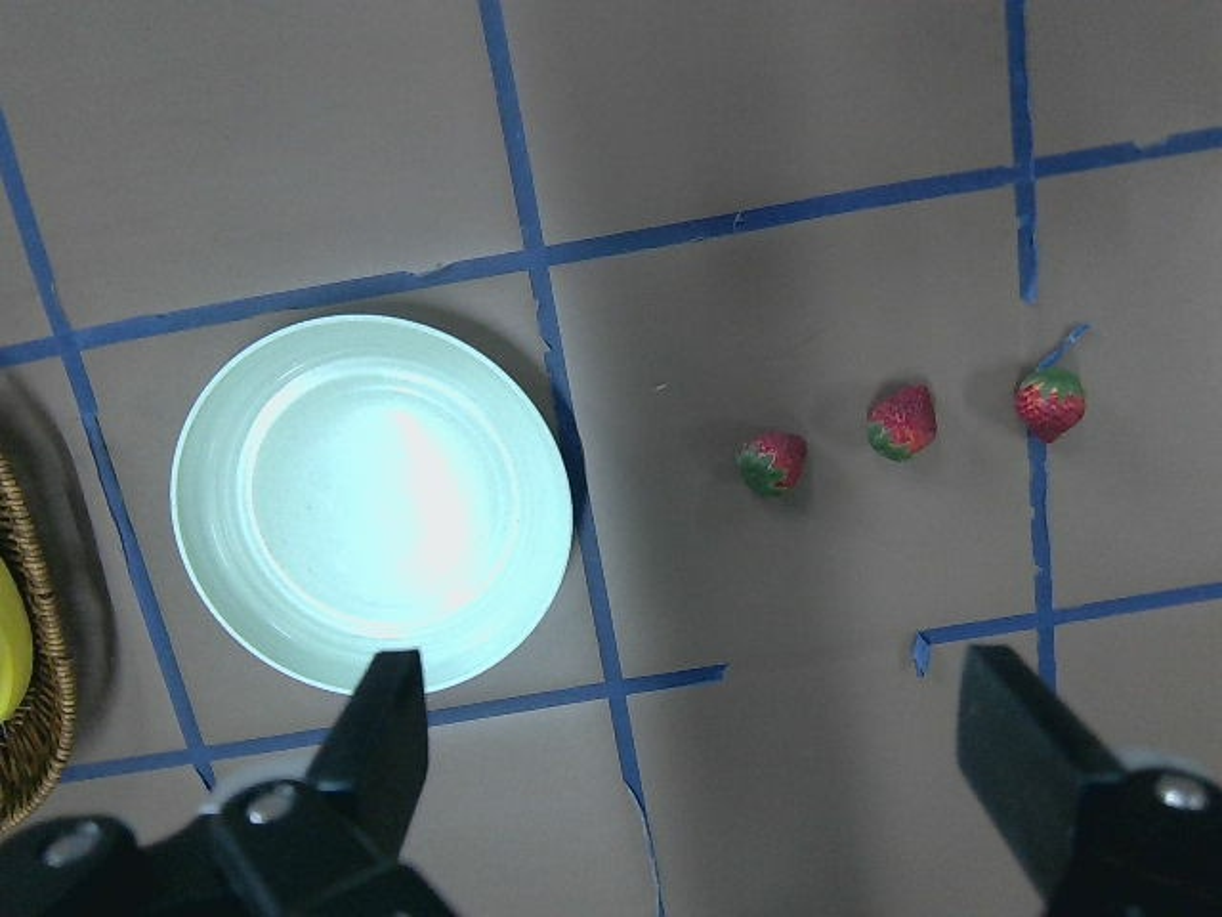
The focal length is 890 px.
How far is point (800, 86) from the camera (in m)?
0.414
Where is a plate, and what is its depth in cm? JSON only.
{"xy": [373, 501], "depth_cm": 45.9}
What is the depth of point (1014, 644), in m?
0.493
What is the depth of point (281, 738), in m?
0.499
